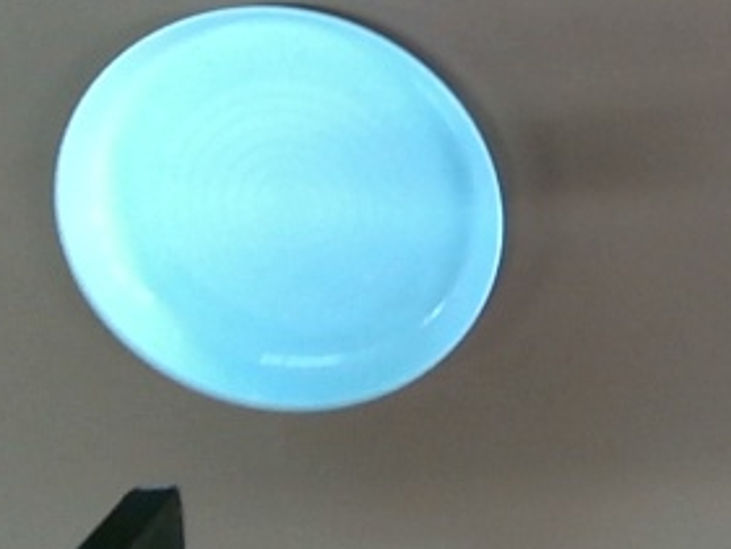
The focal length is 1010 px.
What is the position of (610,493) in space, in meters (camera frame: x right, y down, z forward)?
(0.122, 0.109, 0.503)

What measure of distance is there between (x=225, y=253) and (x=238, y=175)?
39 millimetres

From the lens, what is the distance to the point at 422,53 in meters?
0.41

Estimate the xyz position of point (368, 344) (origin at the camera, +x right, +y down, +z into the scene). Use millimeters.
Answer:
(3, 31, 475)

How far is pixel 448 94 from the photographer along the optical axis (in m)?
0.41

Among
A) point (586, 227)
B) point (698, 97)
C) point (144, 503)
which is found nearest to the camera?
point (144, 503)

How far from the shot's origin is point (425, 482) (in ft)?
1.69

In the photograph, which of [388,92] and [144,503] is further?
[388,92]

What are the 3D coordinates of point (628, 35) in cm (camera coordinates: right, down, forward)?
(10.7, -9.8, 39.6)

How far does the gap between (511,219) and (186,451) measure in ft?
0.66

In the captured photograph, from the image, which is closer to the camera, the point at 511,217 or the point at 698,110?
the point at 698,110

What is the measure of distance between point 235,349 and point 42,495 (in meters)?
0.14

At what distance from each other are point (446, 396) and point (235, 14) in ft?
0.66

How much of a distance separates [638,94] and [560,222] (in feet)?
0.22

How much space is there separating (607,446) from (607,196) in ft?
0.43

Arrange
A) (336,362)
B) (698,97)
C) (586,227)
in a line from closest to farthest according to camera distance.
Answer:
(698,97), (586,227), (336,362)

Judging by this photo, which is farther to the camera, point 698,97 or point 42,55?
point 42,55

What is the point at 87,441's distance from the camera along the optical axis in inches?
20.93

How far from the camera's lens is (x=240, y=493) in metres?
0.53

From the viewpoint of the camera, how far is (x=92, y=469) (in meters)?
0.54

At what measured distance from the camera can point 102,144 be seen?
44.9cm

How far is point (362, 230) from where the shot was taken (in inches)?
17.88

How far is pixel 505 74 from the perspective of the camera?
41.2 centimetres
